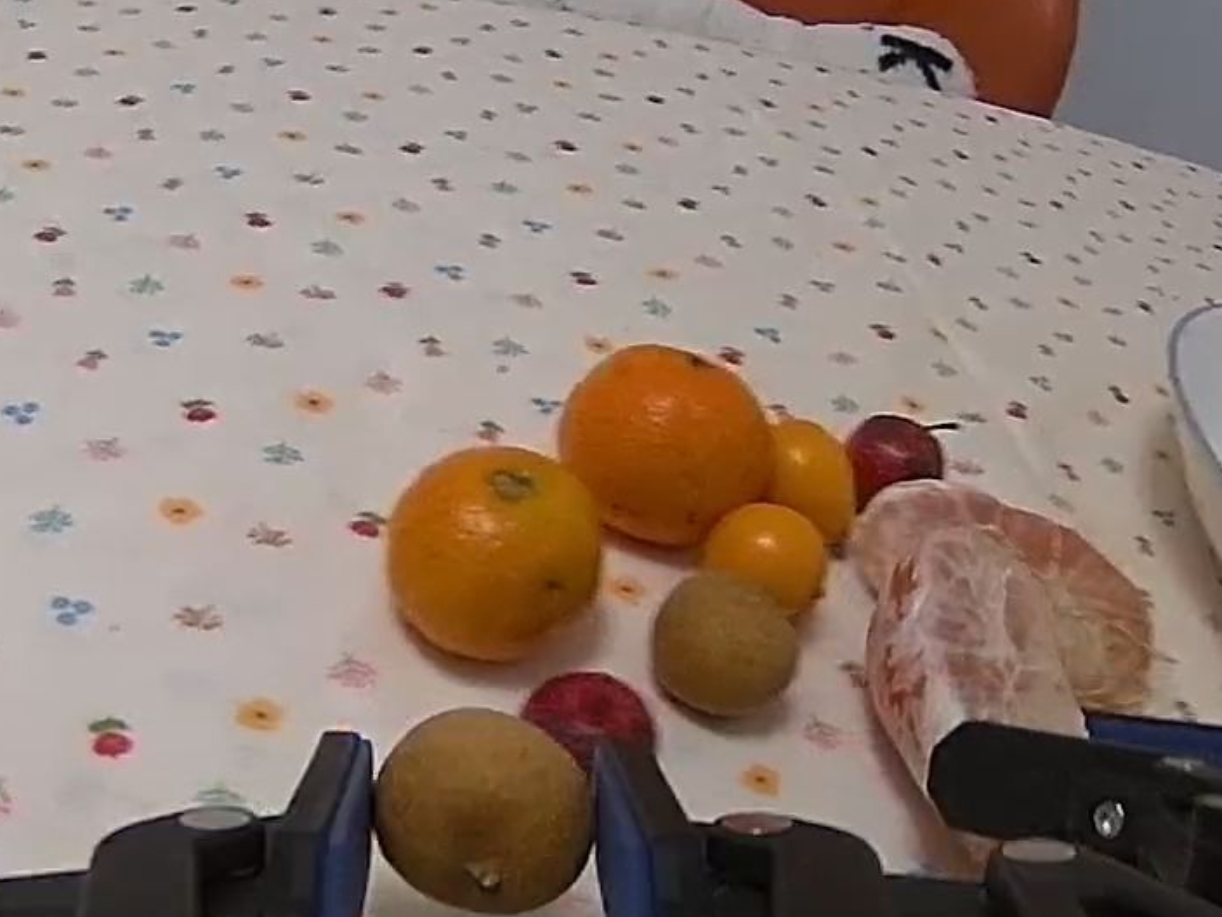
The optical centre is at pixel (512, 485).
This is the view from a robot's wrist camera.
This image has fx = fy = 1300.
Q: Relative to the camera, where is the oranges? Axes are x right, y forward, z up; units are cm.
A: 0.1, 21.5, -1.6
